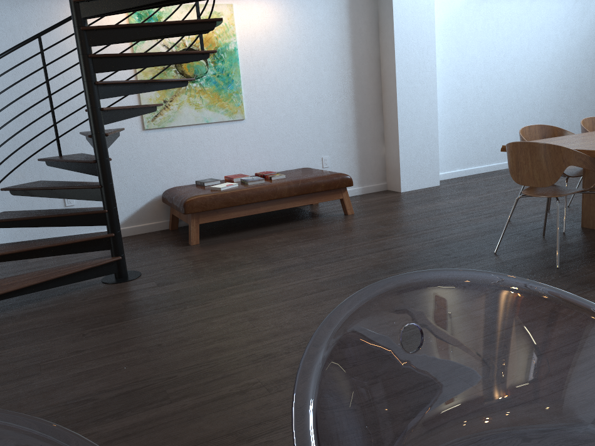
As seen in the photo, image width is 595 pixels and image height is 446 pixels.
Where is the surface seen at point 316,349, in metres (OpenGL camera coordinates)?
(0.02, -0.14, -0.62)

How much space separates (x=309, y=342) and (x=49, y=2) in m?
5.47

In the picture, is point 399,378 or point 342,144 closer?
point 399,378

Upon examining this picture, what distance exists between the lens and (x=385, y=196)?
21.9ft

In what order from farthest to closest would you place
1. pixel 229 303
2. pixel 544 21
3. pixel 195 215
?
pixel 544 21, pixel 195 215, pixel 229 303

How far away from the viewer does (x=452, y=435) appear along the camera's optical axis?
734 millimetres

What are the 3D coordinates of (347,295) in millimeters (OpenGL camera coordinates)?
(314, -464, -3532)

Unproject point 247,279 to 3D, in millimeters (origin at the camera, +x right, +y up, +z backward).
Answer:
(-360, -407, -4034)

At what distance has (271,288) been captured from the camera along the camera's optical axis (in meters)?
3.79

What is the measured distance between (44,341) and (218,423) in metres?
1.51

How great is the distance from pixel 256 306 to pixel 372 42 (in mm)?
4311

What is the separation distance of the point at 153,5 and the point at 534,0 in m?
5.92

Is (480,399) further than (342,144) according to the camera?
No

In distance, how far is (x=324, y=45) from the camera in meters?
6.38

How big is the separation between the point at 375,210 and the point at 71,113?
3121mm

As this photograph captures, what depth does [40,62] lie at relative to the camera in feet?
16.9

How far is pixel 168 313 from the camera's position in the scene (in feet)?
11.5

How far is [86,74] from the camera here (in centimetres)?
395

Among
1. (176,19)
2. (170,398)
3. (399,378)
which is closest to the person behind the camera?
(399,378)

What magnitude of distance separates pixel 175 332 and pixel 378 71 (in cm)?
464

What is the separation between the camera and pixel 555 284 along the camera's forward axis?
3429 mm

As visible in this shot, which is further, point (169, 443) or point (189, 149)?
point (189, 149)

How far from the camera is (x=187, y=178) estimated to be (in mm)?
5931
